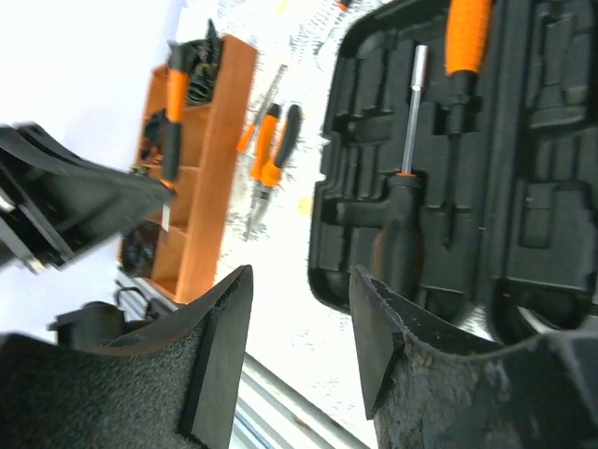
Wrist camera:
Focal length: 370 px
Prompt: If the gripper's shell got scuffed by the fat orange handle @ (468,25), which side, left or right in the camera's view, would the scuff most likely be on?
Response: Right

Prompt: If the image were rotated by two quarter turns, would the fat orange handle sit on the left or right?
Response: Left

